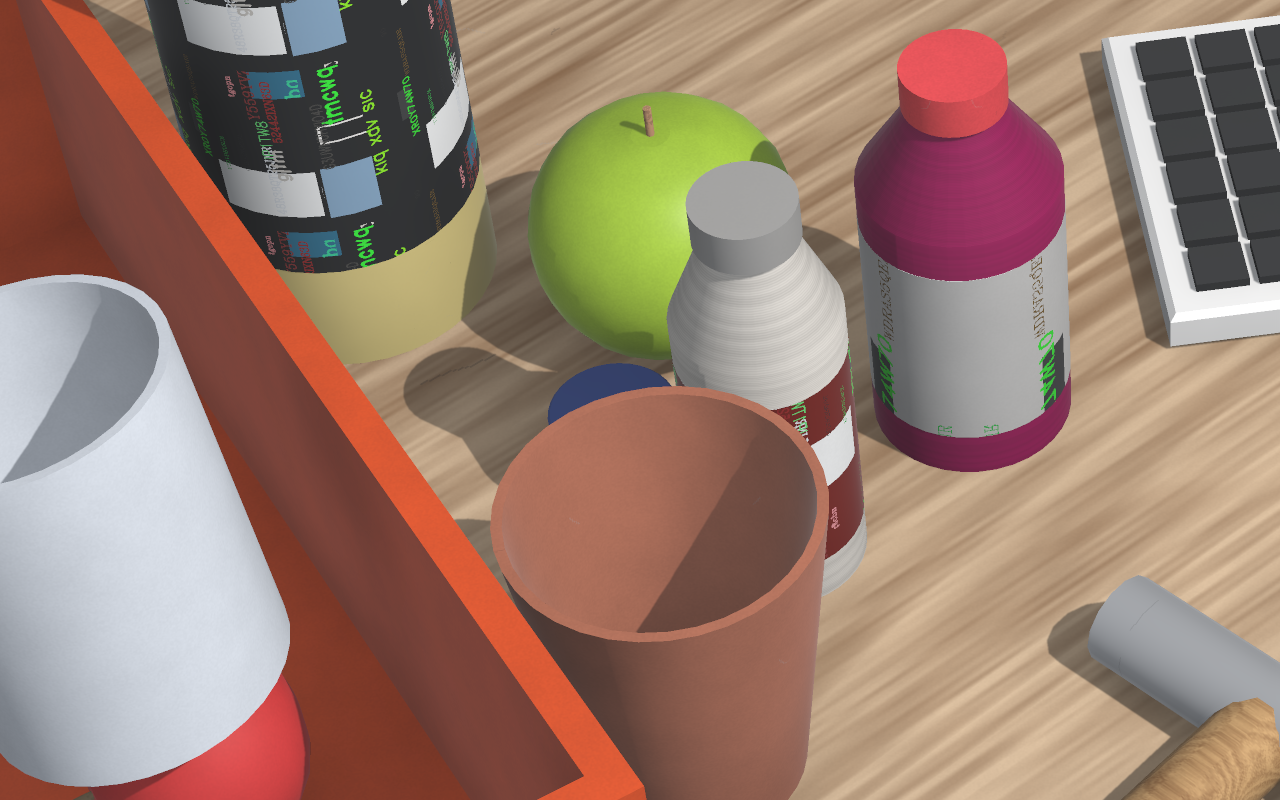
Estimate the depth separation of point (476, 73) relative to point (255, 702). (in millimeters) 276 mm
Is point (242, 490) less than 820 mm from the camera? No
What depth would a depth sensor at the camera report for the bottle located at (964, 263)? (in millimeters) 1008 mm
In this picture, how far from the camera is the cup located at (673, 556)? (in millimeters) 1001 mm
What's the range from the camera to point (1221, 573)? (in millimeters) 1034 mm
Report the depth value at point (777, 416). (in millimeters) 955 mm
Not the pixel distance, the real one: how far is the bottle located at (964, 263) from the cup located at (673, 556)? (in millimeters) 114 mm
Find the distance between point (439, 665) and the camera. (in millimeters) 961 mm
